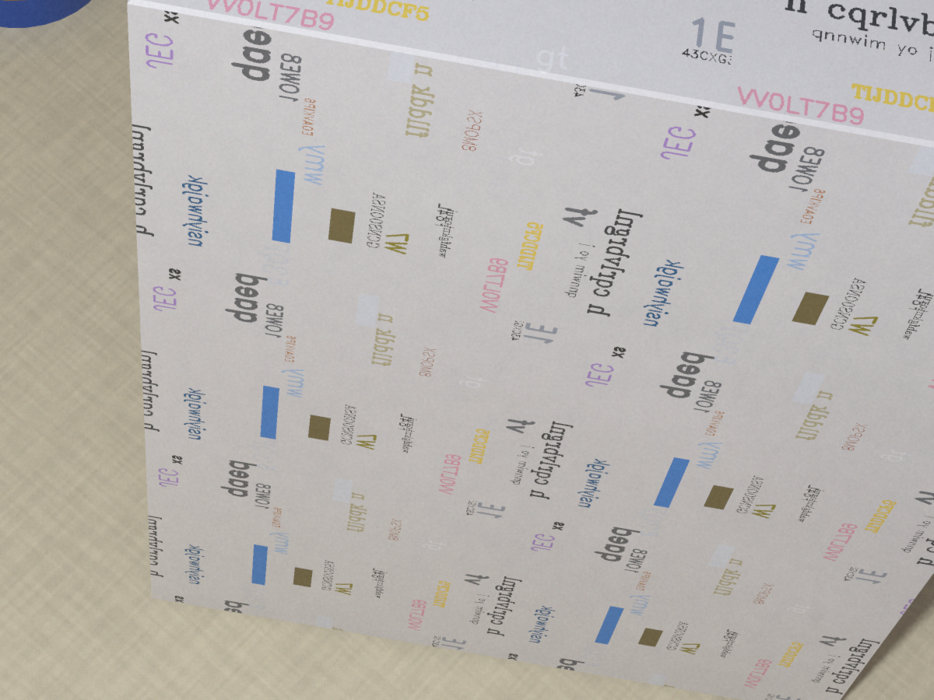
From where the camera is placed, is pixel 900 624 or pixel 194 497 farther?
pixel 900 624

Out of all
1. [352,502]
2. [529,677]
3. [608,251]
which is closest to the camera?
[608,251]

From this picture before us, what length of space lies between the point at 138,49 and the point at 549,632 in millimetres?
272

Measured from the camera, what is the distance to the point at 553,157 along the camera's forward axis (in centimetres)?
44.7

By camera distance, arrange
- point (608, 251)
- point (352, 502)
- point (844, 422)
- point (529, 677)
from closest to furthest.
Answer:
point (608, 251), point (844, 422), point (352, 502), point (529, 677)

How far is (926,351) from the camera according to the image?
491mm

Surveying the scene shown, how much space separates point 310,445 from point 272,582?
0.093m

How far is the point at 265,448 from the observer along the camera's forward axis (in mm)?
579

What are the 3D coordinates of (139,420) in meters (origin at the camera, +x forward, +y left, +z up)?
(0.704, 0.095, -0.021)

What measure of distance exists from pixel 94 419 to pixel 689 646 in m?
0.186

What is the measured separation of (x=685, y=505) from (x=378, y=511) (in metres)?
0.080

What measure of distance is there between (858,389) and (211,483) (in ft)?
0.574

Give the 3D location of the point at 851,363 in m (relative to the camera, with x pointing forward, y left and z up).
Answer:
(0.500, -0.080, -0.003)

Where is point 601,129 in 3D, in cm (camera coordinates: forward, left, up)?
(43.6, -2.4, 4.0)

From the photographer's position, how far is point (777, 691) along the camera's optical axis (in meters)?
0.674

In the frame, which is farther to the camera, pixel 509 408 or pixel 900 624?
pixel 900 624

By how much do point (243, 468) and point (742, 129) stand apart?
20.4cm

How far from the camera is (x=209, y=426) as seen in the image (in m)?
0.573

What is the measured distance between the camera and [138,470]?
0.697 m

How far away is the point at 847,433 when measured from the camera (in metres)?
0.529

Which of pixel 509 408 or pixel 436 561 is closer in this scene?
pixel 509 408

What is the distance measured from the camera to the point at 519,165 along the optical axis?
45.1 cm

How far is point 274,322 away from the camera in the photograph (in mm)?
521
